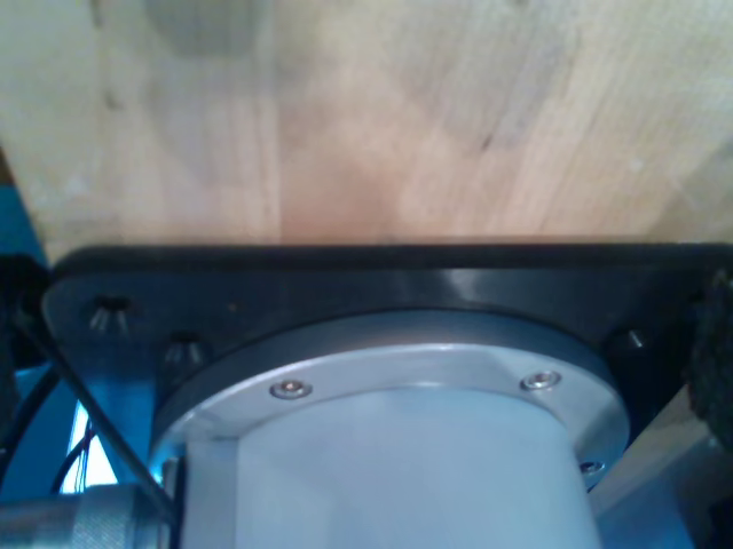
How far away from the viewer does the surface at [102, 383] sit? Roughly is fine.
15 centimetres
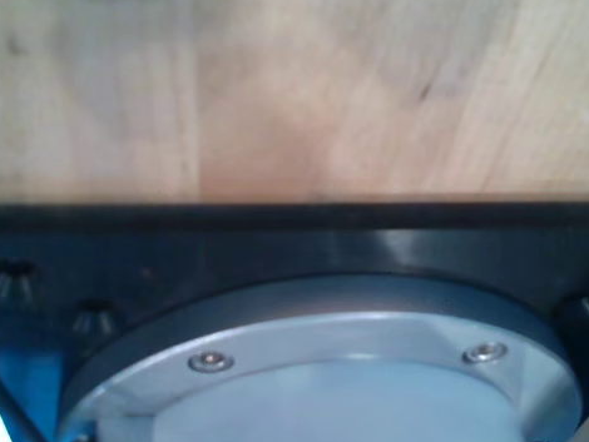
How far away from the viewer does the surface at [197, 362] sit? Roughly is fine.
14 centimetres
